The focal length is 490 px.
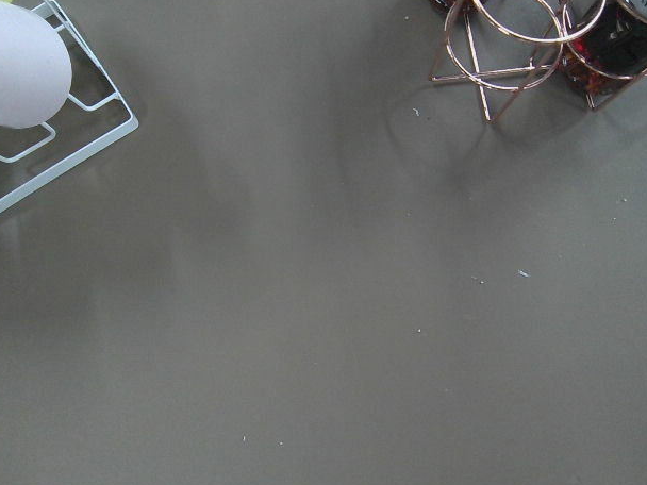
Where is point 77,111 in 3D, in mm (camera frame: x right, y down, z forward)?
(-202, -108, 407)

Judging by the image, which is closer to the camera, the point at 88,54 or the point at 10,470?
the point at 10,470

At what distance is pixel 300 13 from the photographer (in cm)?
42.7

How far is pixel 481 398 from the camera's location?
36.8cm

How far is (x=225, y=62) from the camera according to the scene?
418 mm

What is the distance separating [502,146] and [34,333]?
39.6 centimetres

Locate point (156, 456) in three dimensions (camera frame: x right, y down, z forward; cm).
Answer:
(-12.1, 15.6, 35.8)

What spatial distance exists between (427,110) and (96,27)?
0.949 ft

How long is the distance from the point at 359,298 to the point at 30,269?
0.255 metres

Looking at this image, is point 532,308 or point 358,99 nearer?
point 532,308

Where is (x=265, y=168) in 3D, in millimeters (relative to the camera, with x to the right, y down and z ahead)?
(-47, -60, 401)

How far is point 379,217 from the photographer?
394 millimetres

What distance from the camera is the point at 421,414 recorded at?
0.366m

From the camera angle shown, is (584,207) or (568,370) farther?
(584,207)

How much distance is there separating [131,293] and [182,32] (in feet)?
0.733

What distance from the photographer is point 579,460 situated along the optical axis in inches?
14.19

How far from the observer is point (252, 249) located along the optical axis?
1.274ft

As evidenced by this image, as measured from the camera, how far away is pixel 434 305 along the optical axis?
1.250ft

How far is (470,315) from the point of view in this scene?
1.246ft

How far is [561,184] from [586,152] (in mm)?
36

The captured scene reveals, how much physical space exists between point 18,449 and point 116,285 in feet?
0.443
